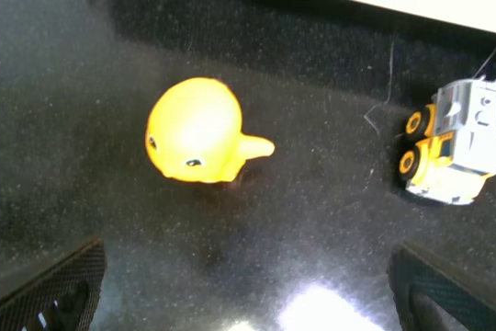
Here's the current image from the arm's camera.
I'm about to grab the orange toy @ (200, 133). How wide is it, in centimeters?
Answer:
6.8 cm
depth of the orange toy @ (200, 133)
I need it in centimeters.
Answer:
18.1 cm
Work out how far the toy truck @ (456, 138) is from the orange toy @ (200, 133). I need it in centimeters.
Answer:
21.5 cm
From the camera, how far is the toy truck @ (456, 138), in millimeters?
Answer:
244 mm
